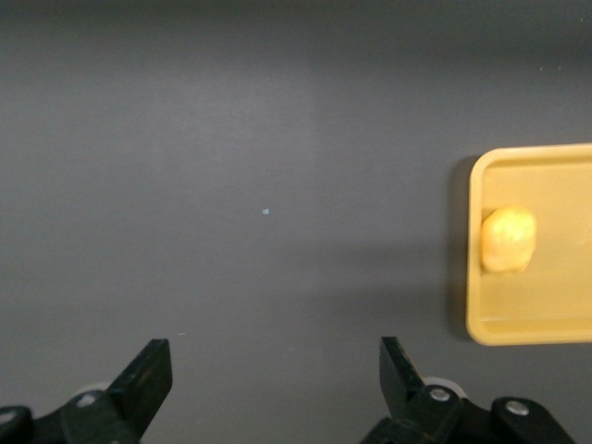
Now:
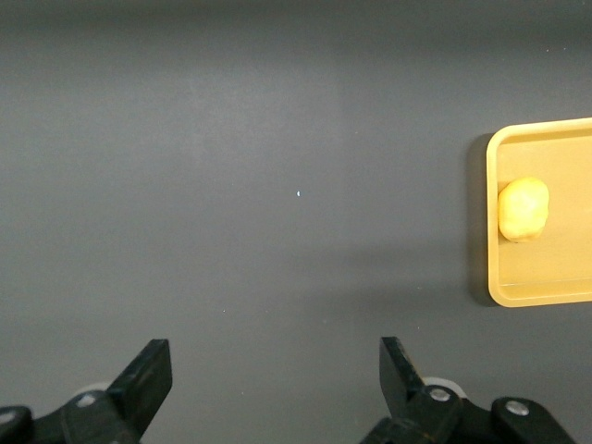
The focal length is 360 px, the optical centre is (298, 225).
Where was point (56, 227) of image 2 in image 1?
[1, 235]
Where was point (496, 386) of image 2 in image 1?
hidden
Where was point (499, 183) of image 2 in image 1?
[484, 210]
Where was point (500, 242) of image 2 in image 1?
[482, 274]
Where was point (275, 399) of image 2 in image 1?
[234, 430]
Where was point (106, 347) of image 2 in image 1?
[53, 367]
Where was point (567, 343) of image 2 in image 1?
[550, 384]
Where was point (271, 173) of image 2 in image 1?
[237, 188]
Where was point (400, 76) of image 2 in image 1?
[381, 89]
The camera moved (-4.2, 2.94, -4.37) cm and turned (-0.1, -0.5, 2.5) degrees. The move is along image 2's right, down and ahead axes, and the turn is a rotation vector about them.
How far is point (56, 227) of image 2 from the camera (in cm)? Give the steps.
Match in image 1: (1, 235)
Lens distortion: small
With the camera's turn undone = (1, 235) rotated by (0.1, 0.5, -2.5) degrees = (7, 247)
Shift in x = 7 − 56 = -49 px
Pixels from centre = 7 − 298 = -291 px
Depth = (focal length × move right − pixels from centre × move ahead) / shift = (360 × (-4.2) − (-291) × (-4.37)) / (-49) = (-1512 − 1271.67) / (-49) = -2783.67 / (-49) = 56.8 cm
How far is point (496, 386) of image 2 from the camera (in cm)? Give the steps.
Match in image 1: hidden, so can't triangulate
Depth ≈ 58.2 cm
